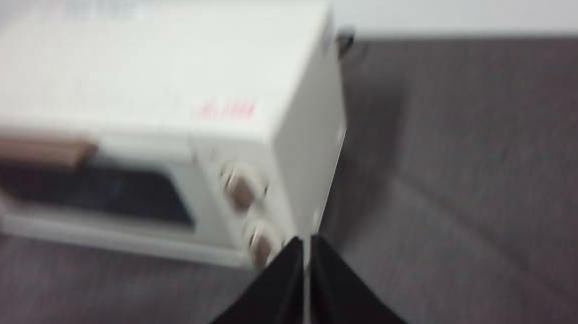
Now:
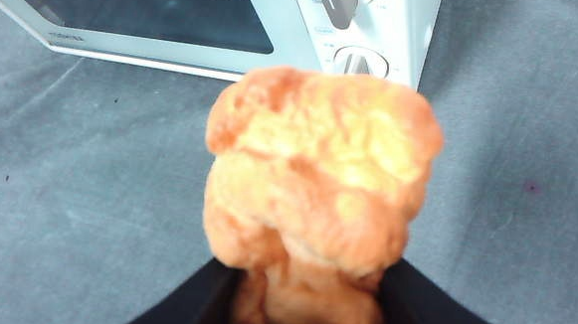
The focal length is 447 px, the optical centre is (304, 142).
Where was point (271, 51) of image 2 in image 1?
[195, 232]
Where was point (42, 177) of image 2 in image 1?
out of view
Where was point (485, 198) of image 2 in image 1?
out of view
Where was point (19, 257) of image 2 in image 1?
out of view
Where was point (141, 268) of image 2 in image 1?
out of view
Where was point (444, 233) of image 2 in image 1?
out of view
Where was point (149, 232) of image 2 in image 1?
out of view
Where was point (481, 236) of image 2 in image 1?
out of view
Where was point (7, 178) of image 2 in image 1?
out of view
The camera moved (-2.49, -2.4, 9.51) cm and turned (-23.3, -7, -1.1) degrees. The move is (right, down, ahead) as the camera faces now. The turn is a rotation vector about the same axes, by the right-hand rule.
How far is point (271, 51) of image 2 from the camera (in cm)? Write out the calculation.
In image 1: (195, 232)
Lens distortion: small
Corrected for the turn = (195, 232) rotated by (23.3, 7, 1.1) degrees = (252, 46)
Parallax in x = 252 - 271 = -19 px
Pixels from centre = 252 - 304 = -52 px
Depth = (focal length * move right - pixels from centre * move ahead) / parallax = (447 * (-2.49) - (-52) * 9.51) / (-19) = (-1113.03 - (-494.52)) / (-19) = -618.51 / (-19) = 32.6 cm
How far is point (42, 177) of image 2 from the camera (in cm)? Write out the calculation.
In image 1: out of view, so can't triangulate
Depth by eye: about 43.0 cm
